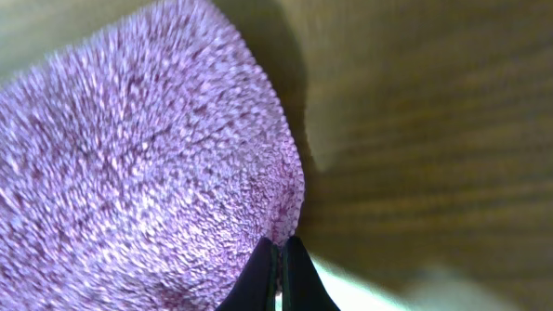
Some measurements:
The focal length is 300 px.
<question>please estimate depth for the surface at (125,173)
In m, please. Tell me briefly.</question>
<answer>Roughly 0.110 m from the viewpoint.</answer>
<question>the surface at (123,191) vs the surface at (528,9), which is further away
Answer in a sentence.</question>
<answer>I think the surface at (123,191).</answer>
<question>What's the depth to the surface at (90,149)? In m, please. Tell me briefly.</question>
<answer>Roughly 0.111 m from the viewpoint.</answer>
